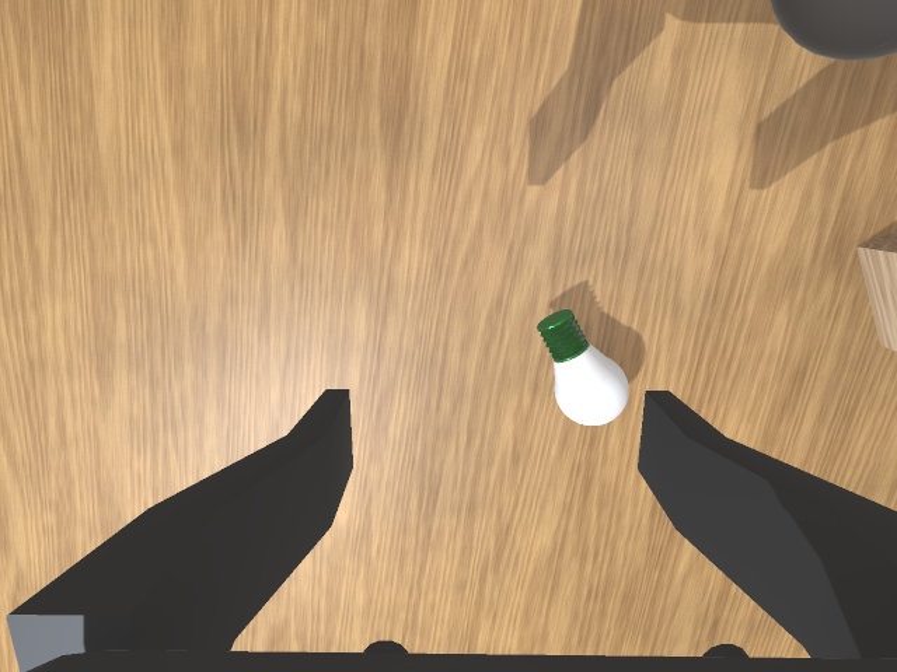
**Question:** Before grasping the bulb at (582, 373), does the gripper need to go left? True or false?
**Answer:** false

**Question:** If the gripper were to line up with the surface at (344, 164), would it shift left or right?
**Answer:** left

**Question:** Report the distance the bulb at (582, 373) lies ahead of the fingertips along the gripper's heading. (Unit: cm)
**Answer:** approximately 8.9 cm

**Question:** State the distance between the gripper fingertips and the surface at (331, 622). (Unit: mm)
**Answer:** approximately 222 mm

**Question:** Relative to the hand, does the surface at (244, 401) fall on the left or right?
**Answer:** left

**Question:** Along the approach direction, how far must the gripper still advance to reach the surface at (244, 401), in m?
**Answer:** approximately 0.120 m

